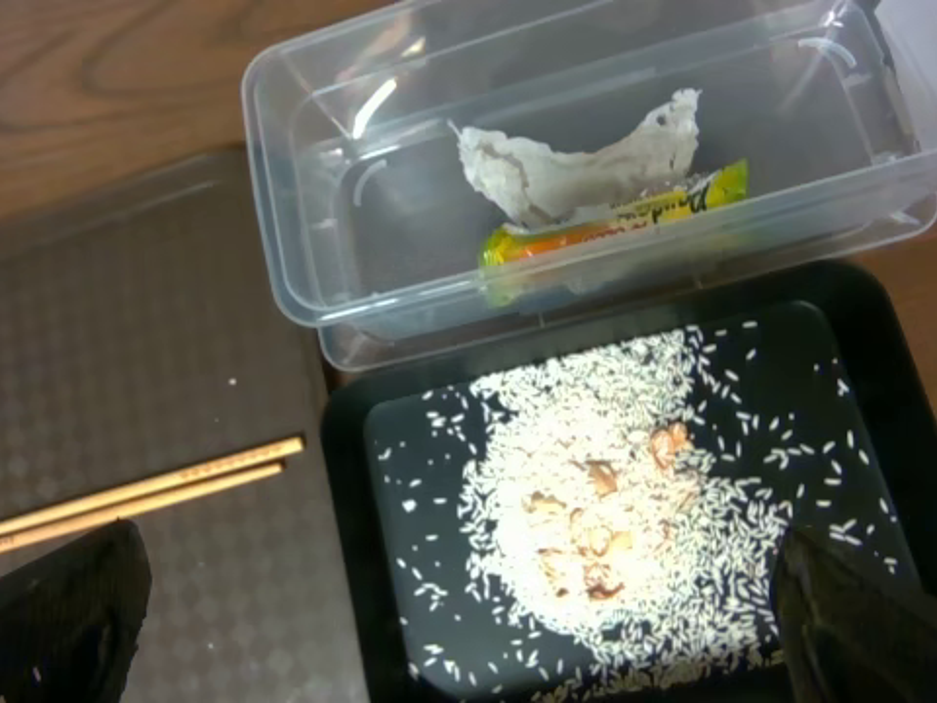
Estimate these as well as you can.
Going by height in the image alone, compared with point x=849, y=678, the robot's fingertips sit higher.
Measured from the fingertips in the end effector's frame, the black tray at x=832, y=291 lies 0.185 m to the right, 0.031 m down and 0.221 m forward.
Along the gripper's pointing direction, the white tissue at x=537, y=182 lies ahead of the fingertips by 0.265 m.
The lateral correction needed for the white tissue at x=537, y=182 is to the right.
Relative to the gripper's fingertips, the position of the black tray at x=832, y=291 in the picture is higher.
